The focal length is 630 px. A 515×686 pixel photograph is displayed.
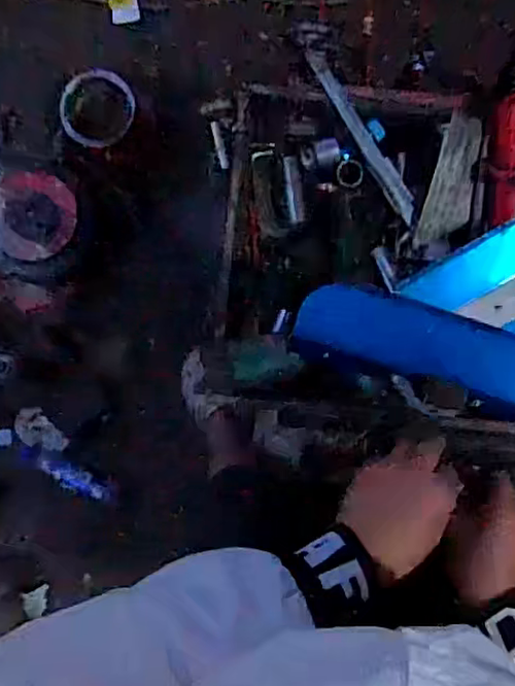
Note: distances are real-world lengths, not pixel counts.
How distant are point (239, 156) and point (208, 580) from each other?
479mm

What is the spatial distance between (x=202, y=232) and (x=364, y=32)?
28.9 cm

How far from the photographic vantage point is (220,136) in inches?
28.19

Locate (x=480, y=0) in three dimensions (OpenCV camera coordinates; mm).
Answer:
(249, -372, 713)

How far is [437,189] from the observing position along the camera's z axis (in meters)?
0.68

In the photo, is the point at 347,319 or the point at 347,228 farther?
the point at 347,228

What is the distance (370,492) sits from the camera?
18.66 inches

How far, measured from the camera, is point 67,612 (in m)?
0.35

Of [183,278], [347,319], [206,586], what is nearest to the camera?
[206,586]

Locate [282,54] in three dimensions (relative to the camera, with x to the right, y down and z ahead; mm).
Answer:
(32, -310, 726)

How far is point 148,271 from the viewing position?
680mm

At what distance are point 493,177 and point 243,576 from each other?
489 millimetres

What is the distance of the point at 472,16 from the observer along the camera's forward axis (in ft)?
2.36

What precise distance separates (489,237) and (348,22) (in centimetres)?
28.6

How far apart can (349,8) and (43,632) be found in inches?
26.83

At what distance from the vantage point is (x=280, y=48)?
72.5cm

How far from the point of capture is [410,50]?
2.423 ft

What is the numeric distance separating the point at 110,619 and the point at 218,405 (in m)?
0.18

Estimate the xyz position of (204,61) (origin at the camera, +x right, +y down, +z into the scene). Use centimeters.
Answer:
(-5.1, -29.2, 71.1)

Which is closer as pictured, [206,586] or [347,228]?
[206,586]

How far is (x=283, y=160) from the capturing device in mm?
736

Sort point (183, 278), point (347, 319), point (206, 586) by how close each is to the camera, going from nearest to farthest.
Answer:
point (206, 586)
point (347, 319)
point (183, 278)
